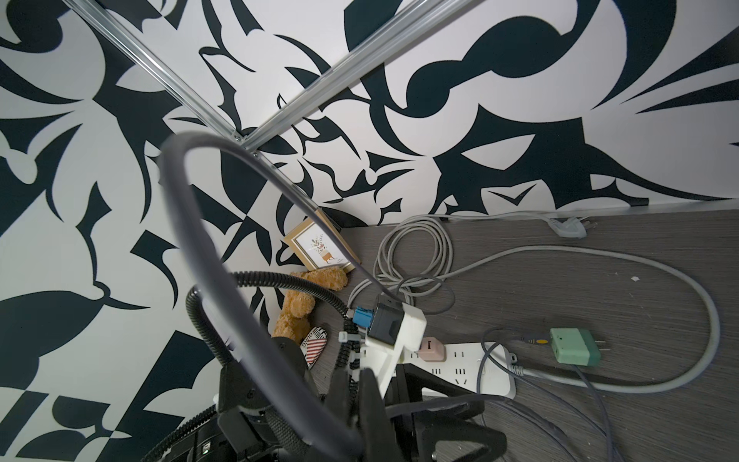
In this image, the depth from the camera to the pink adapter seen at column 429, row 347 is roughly 44 cm.
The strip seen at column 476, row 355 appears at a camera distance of 42 cm.
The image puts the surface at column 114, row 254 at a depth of 56 cm.
